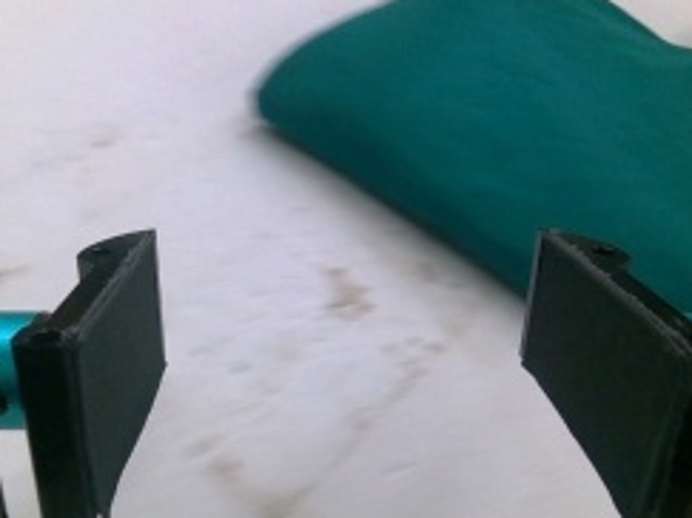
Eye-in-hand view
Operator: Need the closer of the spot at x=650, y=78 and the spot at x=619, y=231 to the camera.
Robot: the spot at x=619, y=231
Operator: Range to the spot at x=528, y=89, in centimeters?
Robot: around 26.6cm
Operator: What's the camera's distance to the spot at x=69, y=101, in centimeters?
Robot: around 26.2cm
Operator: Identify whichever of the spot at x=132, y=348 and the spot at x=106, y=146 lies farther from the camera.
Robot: the spot at x=106, y=146
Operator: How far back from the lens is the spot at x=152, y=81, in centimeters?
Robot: around 28.0cm
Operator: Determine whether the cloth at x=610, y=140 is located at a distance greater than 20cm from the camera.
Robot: yes
